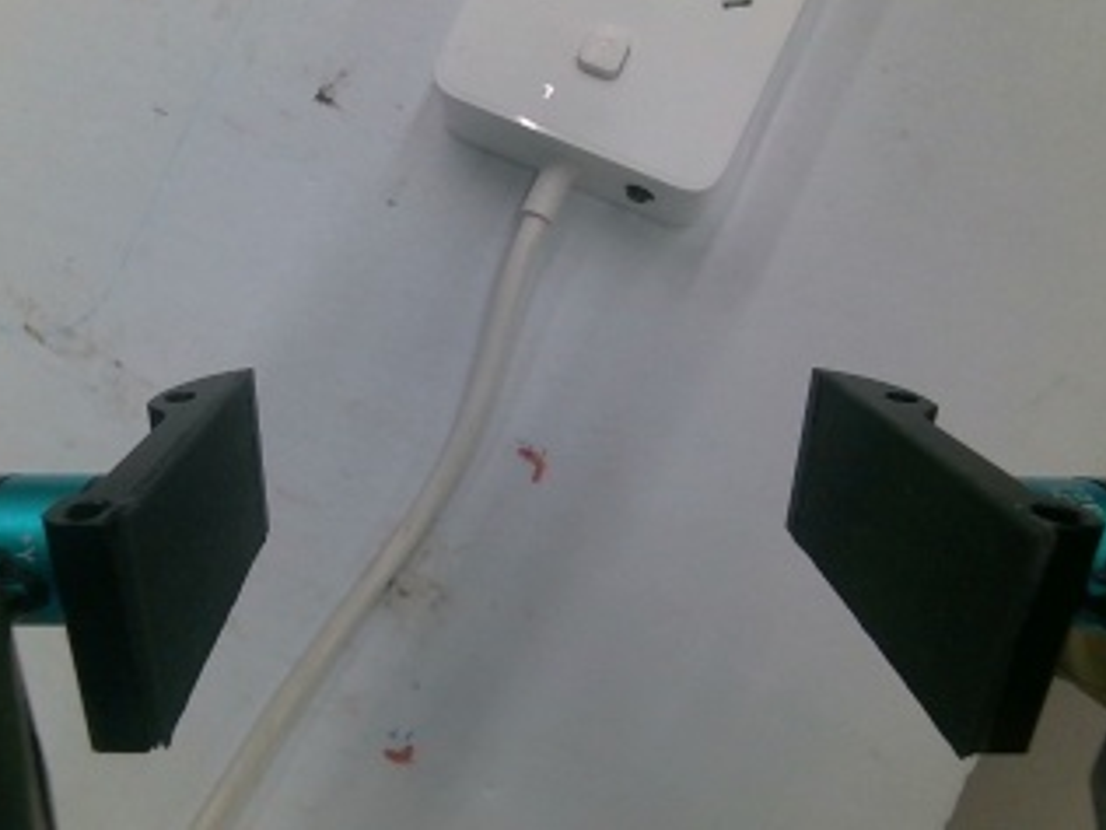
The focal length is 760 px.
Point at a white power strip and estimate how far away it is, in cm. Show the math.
Position in the image: (607, 82)
Edge pixels: (449, 106), (757, 106)
Size in pixels = 757 - 449 = 308 px
True size ~ 8.4 cm
Depth = focal length * true size / size in pixels = 760 * 8.4 / 308 = 20.7 cm
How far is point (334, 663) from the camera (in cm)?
23.0
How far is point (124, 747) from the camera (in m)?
0.078
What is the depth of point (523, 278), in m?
0.225
